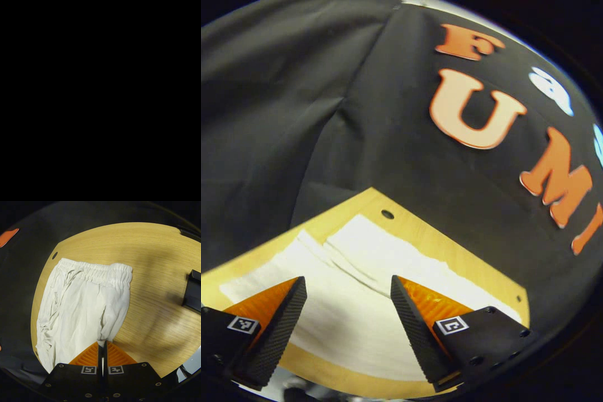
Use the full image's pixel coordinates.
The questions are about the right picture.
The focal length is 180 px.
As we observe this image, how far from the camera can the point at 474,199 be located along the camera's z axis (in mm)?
677

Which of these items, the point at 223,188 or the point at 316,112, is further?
the point at 316,112

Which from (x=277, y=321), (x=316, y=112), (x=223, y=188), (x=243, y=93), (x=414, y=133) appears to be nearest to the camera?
(x=277, y=321)

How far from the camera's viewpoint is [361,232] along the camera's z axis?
0.428 m

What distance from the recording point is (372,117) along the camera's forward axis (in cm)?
60.4

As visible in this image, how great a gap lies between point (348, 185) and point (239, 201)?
18.60 inches

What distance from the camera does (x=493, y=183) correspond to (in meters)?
0.632

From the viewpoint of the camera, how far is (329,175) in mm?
727

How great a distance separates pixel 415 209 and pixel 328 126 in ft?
1.722

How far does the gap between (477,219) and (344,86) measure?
0.778 meters

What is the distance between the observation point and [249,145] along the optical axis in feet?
1.128

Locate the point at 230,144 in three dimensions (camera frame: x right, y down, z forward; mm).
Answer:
(-429, -182, 281)

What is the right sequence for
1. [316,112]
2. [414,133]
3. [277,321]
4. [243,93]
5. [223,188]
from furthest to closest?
[414,133]
[316,112]
[223,188]
[243,93]
[277,321]

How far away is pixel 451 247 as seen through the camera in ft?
2.135

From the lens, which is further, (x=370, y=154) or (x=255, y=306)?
(x=370, y=154)

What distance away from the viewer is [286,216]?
0.706 meters

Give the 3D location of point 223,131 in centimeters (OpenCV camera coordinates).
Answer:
(-41.8, -20.9, 23.9)

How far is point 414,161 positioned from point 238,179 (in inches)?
24.89

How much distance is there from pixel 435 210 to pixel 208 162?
814 mm

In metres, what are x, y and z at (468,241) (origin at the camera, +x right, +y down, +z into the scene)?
(0.311, 0.200, 0.752)

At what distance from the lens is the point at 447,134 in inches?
24.12

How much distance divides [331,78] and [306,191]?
0.557m

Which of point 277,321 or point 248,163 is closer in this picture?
point 277,321
